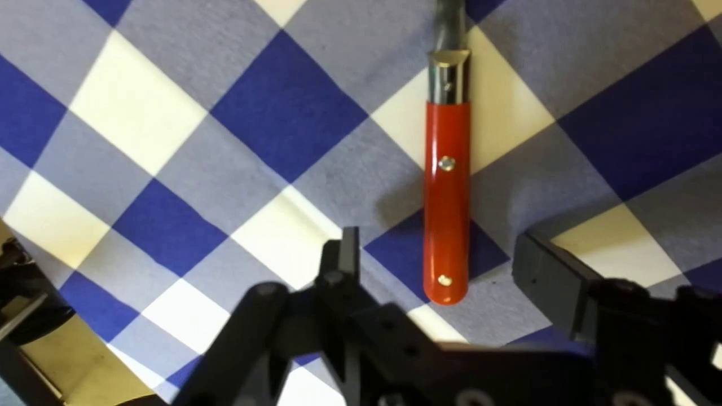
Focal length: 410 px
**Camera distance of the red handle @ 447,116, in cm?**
13.4 centimetres

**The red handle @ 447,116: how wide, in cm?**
1.6 centimetres

